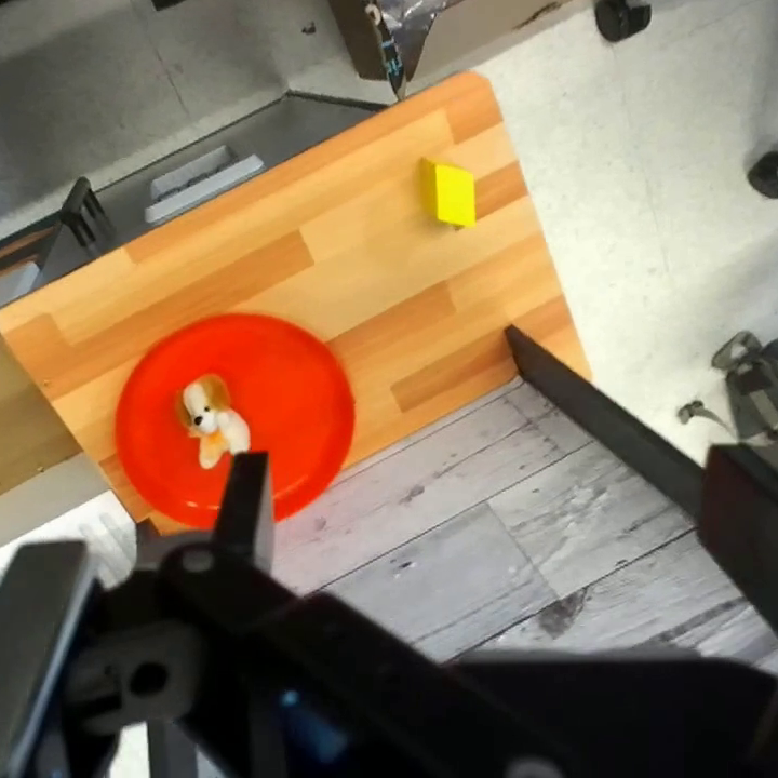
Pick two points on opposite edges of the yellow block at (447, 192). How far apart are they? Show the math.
True size ~ 4.2 cm
Edge pixels: (446, 162), (449, 225)
Size in pixels = sqrt((449 - 446)**2 + (225 - 162)**2) = 63 px
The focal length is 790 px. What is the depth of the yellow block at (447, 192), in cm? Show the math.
Depth = focal length * true size / size in pixels = 790 * 4.2 / 63 = 52.7 cm
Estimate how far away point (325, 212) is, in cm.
57.4
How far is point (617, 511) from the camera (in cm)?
48.5
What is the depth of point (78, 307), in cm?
56.2
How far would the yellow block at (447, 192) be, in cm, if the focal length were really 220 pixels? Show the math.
Depth = focal length * true size / size in pixels = 220 * 4.2 / 63 = 14.7 cm
